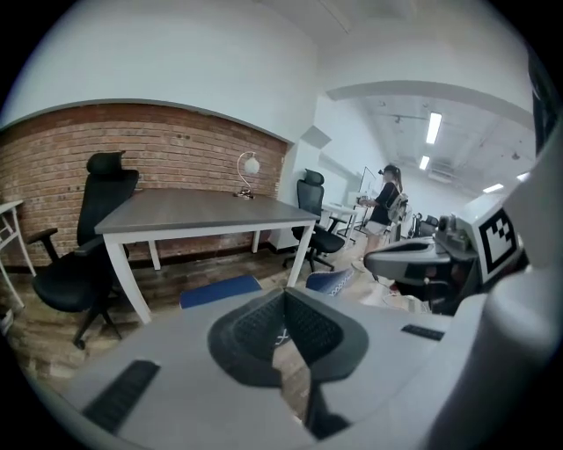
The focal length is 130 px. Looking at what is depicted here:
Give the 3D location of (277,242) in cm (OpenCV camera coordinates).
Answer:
(-5.4, 23.3, 164.5)

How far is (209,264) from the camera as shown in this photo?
123.3 cm

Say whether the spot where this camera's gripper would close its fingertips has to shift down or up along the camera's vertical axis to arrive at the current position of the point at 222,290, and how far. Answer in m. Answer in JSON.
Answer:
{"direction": "down", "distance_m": 0.261}

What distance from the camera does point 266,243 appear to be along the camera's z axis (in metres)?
1.75

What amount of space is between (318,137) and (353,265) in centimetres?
176.5

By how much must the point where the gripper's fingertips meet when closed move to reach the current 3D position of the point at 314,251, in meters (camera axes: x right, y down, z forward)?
(0.381, 0.284, 1.427)

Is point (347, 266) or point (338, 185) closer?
point (347, 266)

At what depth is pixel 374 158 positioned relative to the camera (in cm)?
299.6

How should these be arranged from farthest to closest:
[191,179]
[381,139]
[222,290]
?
1. [381,139]
2. [191,179]
3. [222,290]

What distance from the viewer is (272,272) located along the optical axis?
135.2 cm

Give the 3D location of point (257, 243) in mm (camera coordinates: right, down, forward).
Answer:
(-297, 236, 1582)

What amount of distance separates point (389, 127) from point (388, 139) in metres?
0.75

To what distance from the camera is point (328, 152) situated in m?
1.73

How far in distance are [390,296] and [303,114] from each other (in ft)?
7.66

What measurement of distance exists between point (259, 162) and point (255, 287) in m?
1.18

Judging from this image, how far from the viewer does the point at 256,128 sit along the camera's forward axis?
42.48 inches

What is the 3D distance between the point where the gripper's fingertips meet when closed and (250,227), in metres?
0.52

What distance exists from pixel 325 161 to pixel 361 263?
1.68 meters

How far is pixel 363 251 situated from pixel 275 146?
239.1 centimetres

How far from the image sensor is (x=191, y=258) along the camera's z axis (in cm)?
117.3

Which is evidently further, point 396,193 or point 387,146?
point 387,146

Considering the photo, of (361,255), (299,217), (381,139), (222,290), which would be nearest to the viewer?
(222,290)

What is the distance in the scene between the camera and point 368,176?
2.55 metres

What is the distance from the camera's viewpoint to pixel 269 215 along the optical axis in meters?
0.72

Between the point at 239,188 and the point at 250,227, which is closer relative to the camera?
the point at 250,227

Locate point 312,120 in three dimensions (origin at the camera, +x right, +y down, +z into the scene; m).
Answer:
(0.310, -1.037, 1.122)

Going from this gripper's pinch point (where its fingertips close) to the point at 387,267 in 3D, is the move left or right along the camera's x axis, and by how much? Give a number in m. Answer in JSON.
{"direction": "right", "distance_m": 0.110}
